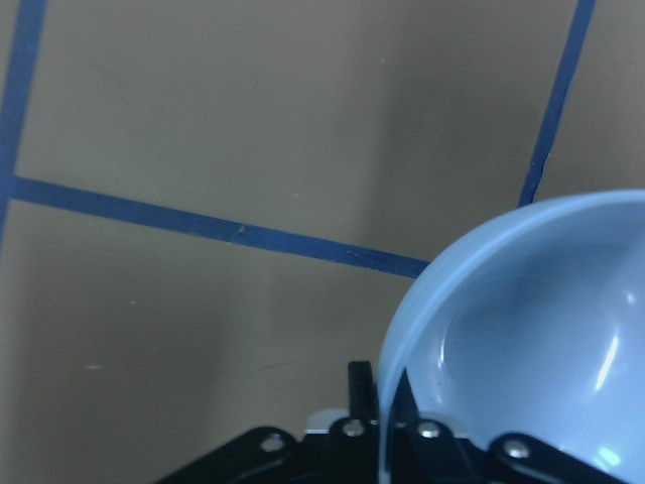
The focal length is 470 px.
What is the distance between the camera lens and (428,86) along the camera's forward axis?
0.216 meters

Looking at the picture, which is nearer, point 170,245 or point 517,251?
point 517,251

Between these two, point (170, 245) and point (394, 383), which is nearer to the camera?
point (394, 383)

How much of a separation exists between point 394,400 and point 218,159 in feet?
0.413

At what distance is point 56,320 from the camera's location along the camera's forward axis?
20.2 cm

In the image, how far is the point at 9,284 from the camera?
196mm

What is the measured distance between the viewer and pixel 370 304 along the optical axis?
230mm

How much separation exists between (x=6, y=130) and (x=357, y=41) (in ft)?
0.488

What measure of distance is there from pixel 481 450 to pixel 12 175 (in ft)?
0.644

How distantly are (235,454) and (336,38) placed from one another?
0.559 ft

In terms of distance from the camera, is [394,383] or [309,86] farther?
[309,86]

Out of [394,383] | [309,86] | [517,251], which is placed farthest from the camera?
[309,86]

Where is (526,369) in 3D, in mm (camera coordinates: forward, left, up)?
(202, -87, -54)

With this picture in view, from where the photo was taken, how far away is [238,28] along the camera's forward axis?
0.195 metres

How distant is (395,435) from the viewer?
12.0 centimetres

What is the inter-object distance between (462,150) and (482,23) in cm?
5.8

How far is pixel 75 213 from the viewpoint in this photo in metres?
0.196

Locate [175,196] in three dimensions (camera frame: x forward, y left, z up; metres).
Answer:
(0.203, 0.065, 0.021)

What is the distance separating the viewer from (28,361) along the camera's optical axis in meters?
0.203

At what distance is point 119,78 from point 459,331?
175 millimetres

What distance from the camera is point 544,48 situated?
0.735ft

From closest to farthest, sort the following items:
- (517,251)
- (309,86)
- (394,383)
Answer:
(394,383), (517,251), (309,86)

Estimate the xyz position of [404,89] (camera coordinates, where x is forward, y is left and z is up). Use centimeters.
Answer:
(21.4, -3.6, 7.1)
